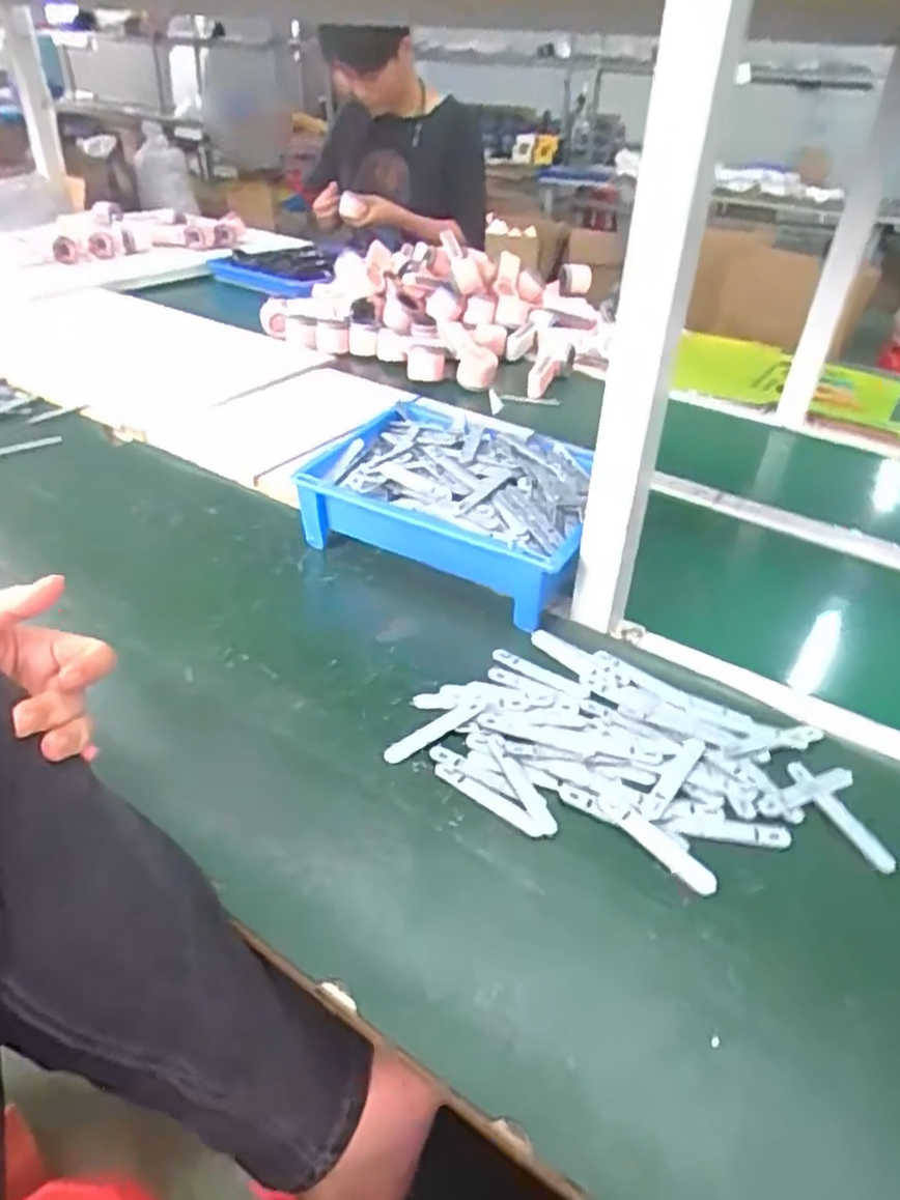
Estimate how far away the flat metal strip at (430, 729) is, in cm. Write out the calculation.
Opposite edges: (385, 762), (484, 700)
Real span: about 9.2 cm
Span in the image = sqrt((484 - 385)^2 + (762 - 700)^2) = 117 px
Focal length: about 760 px
Depth = focal length * real span / span in the image = 760 * 9.2 / 117 = 59.8 cm
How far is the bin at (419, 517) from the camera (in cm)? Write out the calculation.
Opposite edges: (295, 471), (571, 580)
Real span: about 31.8 cm
Span in the image = sqrt((571 - 295)^2 + (580 - 471)^2) = 297 px
Depth = focal length * real span / span in the image = 760 * 31.8 / 297 = 81.4 cm
